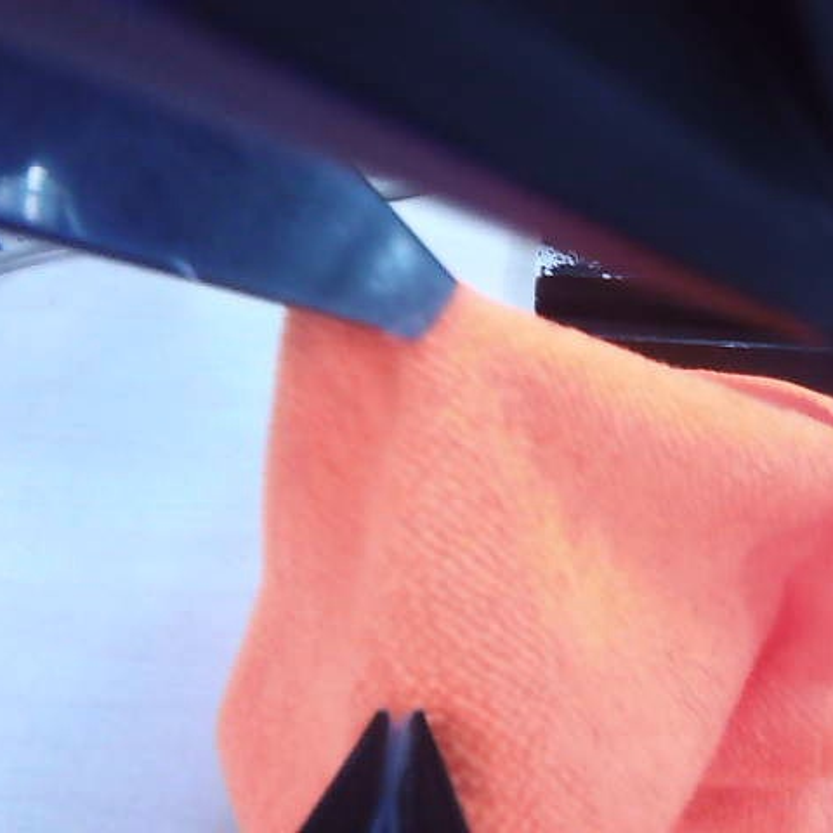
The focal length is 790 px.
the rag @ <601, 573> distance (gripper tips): 50 mm
